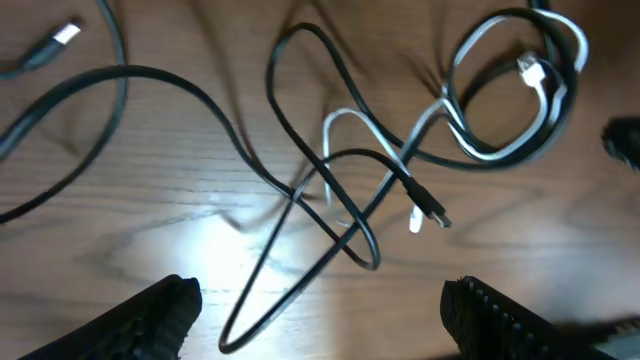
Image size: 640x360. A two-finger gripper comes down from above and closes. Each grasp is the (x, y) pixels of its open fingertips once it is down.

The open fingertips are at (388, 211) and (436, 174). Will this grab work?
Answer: Yes

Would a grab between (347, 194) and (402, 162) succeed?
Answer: No

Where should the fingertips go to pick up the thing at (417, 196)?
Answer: [[390, 201], [426, 174]]

